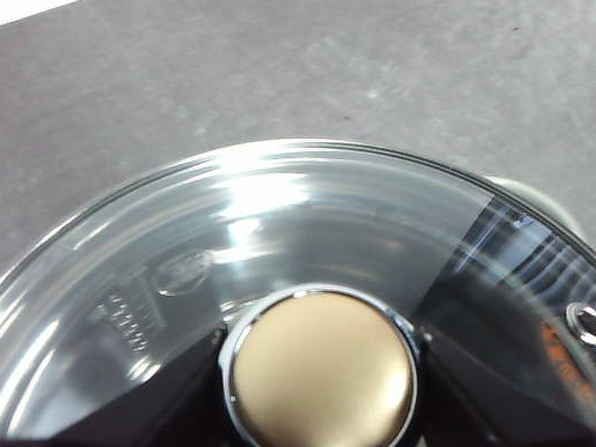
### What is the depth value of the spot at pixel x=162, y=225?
Approximately 20.7 centimetres.

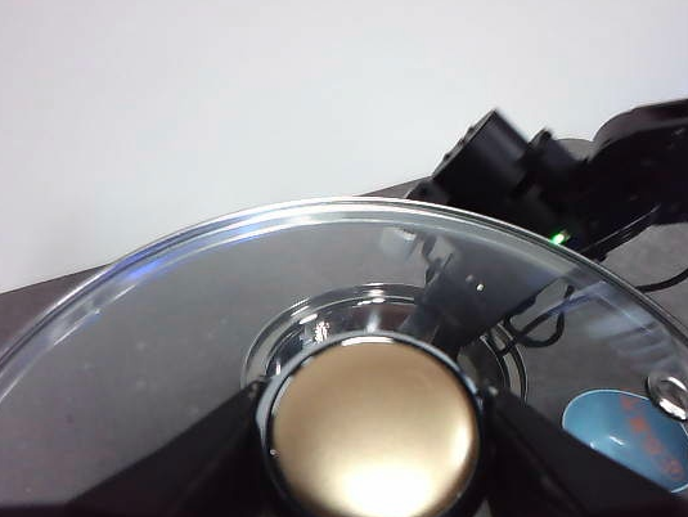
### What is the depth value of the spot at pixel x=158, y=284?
Approximately 19.0 centimetres.

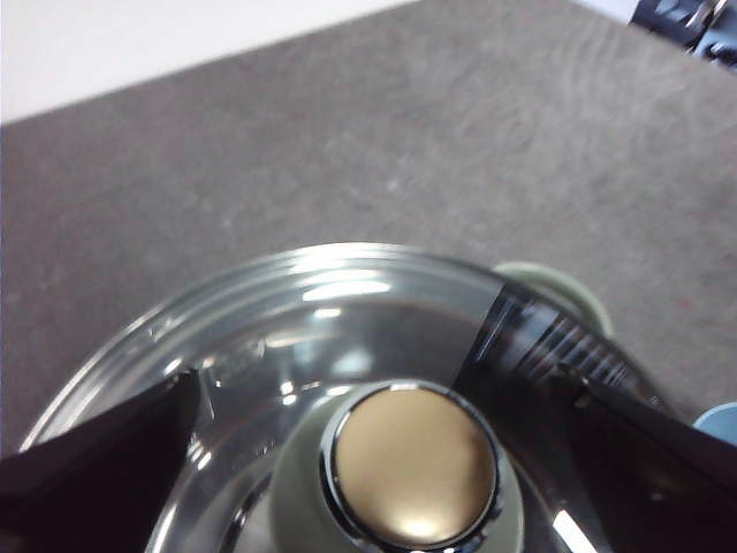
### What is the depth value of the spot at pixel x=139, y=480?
Approximately 10.3 centimetres.

